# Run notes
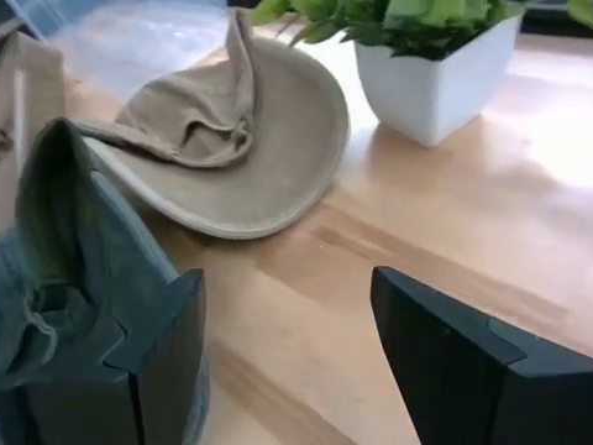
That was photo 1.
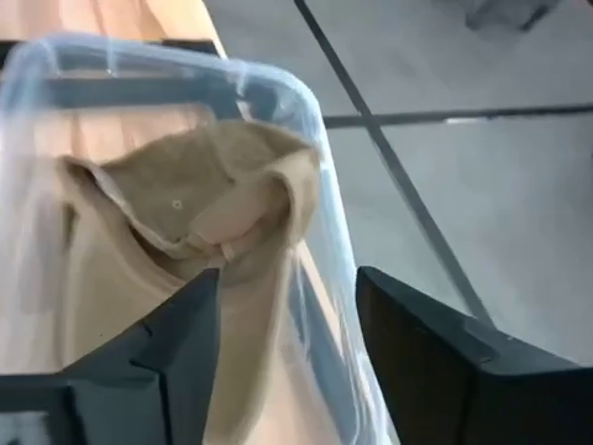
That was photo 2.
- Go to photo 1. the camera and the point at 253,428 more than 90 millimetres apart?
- yes
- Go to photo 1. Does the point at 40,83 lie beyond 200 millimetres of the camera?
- yes
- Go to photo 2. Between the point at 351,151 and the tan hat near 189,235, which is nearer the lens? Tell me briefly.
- the tan hat near 189,235
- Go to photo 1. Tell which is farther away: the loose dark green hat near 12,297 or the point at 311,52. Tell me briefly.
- The point at 311,52 is more distant.
